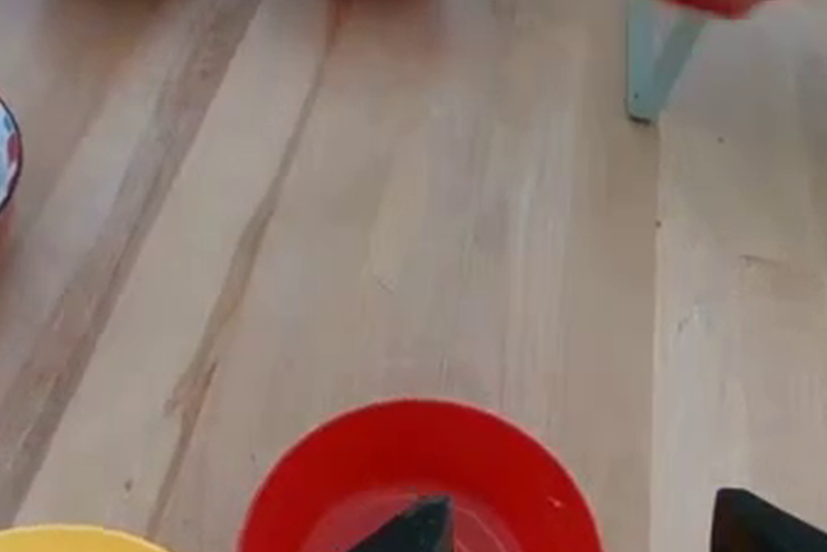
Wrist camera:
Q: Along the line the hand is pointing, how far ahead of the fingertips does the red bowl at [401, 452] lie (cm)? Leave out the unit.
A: 17.1
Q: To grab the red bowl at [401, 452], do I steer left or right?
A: left
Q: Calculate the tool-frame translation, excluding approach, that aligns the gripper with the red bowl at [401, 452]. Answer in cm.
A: left: 4.7, then down: 7.0
